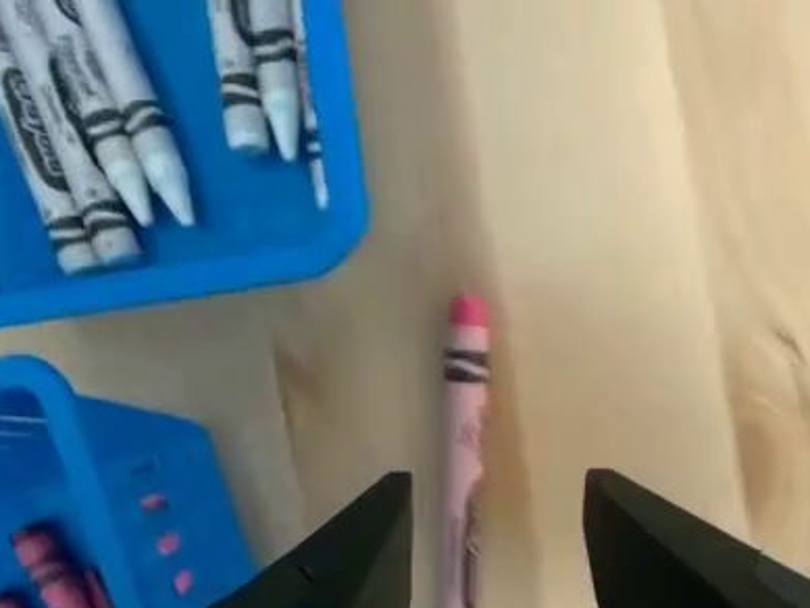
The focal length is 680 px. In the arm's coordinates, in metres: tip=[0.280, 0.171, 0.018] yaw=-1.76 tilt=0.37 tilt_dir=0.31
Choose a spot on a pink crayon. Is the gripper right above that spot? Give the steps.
Pink crayon: at (463, 417)
Where the gripper would land: (520, 464)
Gap right in the picture ≈ -0.011 m
Gap up in the picture ≈ 0.009 m
Picture right, in the arm's axes = (cos(yaw), sin(yaw)) = (cos(-1.76), sin(-1.76)) = (-0.188, -0.982)
Picture up, in the arm's axes = (-sin(yaw), cos(yaw)) = (0.982, -0.188)
Move = gap right · picture right + gap up · picture up = -0.011 · (-0.188, -0.982) + 0.009 · (0.982, -0.188) = (0.011, 0.009) m
New position = tip + move = (0.280, 0.171) + (0.011, 0.009) = (0.291, 0.180) m
Distance to move = √(0.011² + 0.009²) = 0.014 m
Lined up (within 0.02 m)? 0.014 < 0.02, so yes
